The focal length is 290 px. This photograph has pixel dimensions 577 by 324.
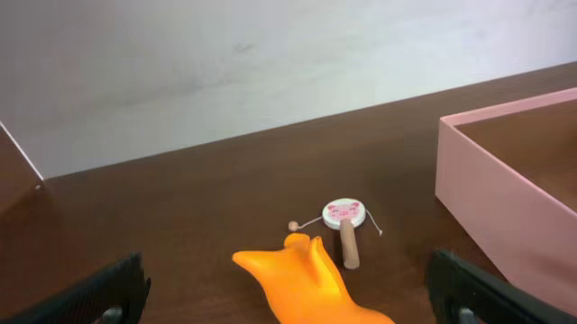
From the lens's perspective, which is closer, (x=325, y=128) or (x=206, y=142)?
(x=325, y=128)

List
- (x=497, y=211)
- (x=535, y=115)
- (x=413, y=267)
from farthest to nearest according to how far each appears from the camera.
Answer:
1. (x=535, y=115)
2. (x=413, y=267)
3. (x=497, y=211)

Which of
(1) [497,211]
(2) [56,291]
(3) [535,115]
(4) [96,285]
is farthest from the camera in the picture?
(2) [56,291]

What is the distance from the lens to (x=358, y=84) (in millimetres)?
596

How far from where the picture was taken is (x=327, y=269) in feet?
0.686

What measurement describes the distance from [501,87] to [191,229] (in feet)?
2.013

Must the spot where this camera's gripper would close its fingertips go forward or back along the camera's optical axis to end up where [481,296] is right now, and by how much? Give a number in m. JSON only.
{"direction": "back", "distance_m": 0.026}

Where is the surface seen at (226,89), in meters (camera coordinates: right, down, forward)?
(-0.127, -0.148, 0.590)

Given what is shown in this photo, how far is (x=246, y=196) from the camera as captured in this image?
17.23 inches

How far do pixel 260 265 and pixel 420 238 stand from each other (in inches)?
6.77

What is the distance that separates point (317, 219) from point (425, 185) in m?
0.144

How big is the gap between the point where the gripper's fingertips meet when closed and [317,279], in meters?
0.127

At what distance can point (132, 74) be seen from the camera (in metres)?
0.567

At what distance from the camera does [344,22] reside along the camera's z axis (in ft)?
1.769

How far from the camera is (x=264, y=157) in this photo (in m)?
0.528

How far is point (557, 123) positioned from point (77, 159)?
0.841m

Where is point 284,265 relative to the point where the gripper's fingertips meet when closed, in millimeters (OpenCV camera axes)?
(-3, 49, 139)

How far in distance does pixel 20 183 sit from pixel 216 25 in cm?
53.7

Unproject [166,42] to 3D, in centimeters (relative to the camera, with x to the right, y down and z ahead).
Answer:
(-23.1, -22.4, 54.4)

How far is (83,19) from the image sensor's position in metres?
0.519

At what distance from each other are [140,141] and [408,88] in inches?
23.02

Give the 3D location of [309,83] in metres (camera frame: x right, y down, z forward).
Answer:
(0.040, -0.160, 0.591)

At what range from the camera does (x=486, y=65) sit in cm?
58.8

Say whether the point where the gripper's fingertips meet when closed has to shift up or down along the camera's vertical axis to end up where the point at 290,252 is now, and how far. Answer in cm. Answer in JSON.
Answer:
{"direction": "down", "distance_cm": 4.1}

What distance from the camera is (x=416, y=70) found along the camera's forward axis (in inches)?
23.16

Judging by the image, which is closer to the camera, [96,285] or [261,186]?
[96,285]
